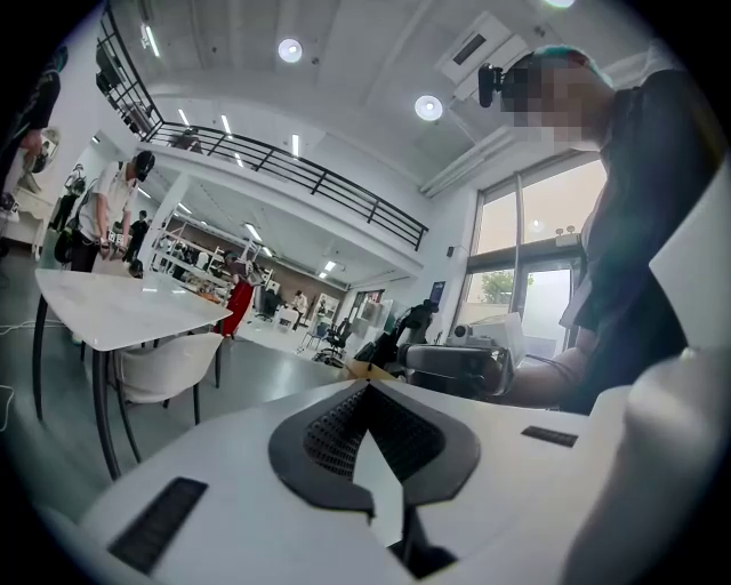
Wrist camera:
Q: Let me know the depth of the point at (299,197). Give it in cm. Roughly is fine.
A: 274 centimetres
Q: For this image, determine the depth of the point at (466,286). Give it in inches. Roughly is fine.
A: 106 inches
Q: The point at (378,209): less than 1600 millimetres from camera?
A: Nope
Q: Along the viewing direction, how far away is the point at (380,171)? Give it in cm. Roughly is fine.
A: 372 centimetres
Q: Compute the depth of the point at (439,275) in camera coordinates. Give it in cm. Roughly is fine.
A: 299 centimetres
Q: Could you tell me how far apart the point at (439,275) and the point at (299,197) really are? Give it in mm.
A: 2896 millimetres
